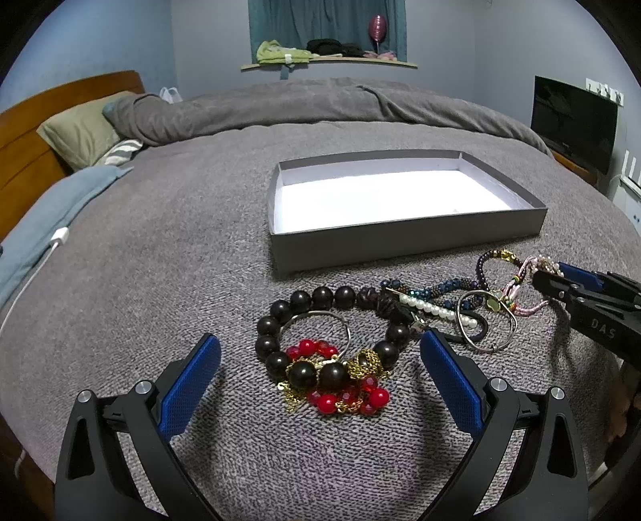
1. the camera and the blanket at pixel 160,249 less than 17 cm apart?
No
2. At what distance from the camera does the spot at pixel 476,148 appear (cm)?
47.3
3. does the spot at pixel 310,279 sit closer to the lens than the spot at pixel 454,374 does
No
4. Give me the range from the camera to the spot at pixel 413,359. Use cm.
12.2
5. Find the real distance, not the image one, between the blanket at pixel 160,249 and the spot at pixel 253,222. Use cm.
11.3
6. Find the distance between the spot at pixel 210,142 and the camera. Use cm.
62.3
